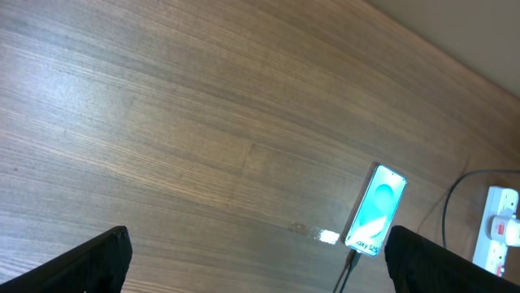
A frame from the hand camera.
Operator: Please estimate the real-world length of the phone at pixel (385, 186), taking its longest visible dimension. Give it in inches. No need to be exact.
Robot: 6 inches.
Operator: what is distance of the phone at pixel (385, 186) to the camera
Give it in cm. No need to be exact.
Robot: 44 centimeters.
